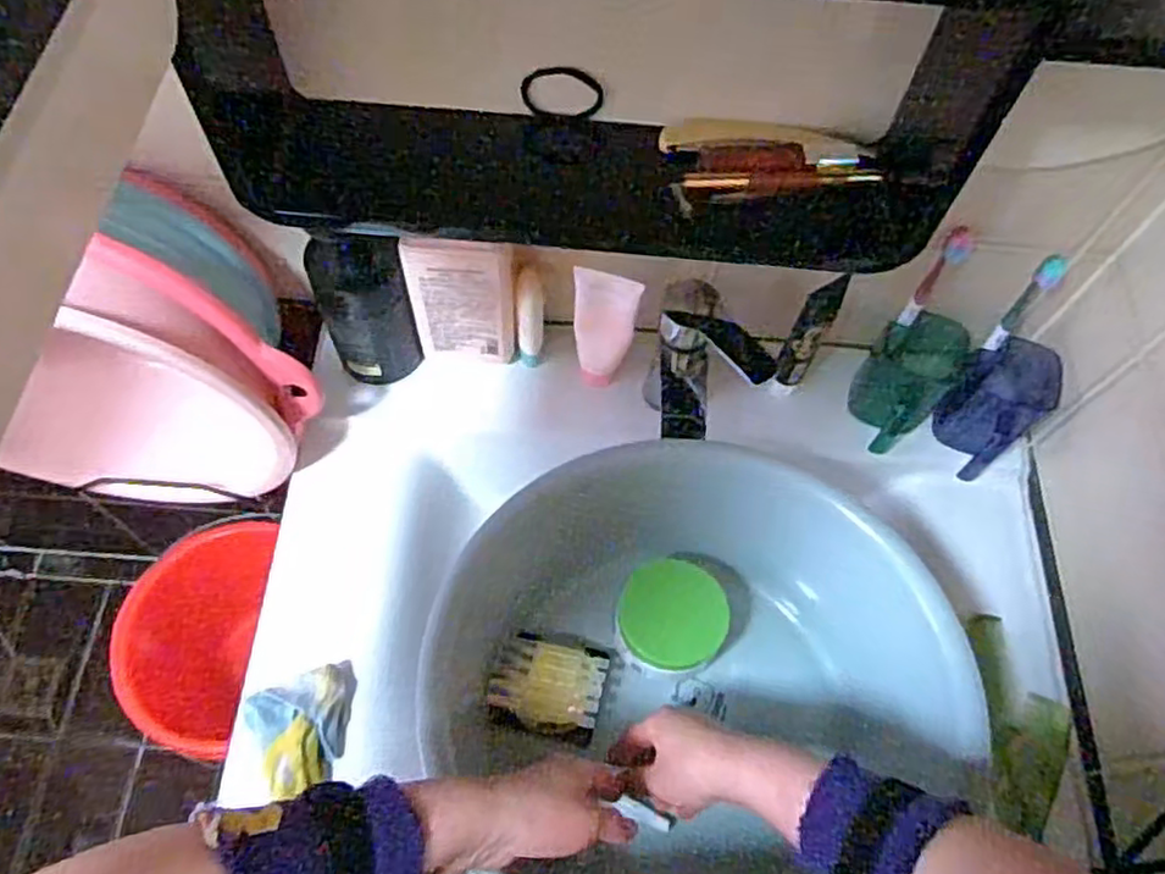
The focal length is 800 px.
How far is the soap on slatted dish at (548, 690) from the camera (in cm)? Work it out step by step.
Edges: (492, 669), (602, 701)
Physical size ≈ 9.6 cm
Size in pixels = √((602 - 492)² + (701 - 669)²) = 115 px
Distance from the camera = focal length × physical size / size in pixels = 800 × 9.6 / 115 = 66.8 cm
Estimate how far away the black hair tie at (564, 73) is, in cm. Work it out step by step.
Edges: (519, 90), (605, 94)
Physical size ≈ 6.0 cm
Size in pixels = √((605 - 519)² + (94 - 90)²) = 86 px
Distance from the camera = focal length × physical size / size in pixels = 800 × 6.0 / 86 = 55.8 cm
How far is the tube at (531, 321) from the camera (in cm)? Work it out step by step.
Edges: (530, 265), (529, 365)
Physical size ≈ 9.6 cm
Size in pixels = √((530 - 529)² + (365 - 265)²) = 100 px
Distance from the camera = focal length × physical size / size in pixels = 800 × 9.6 / 100 = 76.8 cm
